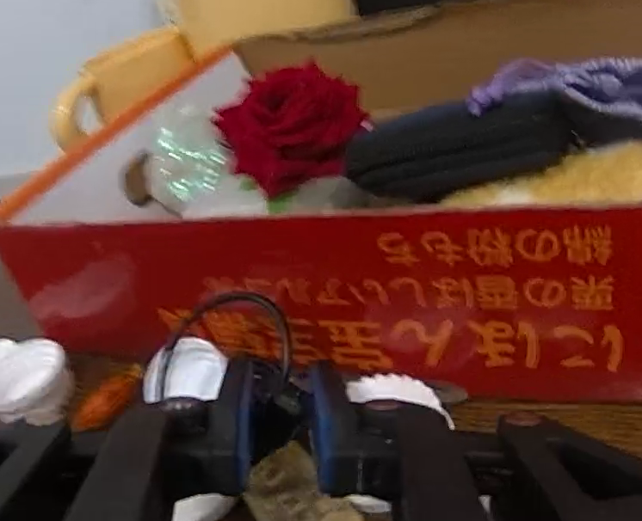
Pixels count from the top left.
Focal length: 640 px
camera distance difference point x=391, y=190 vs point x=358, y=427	94 millimetres
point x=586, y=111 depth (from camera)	171 millimetres
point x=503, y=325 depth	166 millimetres
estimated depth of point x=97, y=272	221 millimetres
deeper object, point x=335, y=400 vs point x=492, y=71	Point x=492, y=71
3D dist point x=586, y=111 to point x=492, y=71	192 millimetres
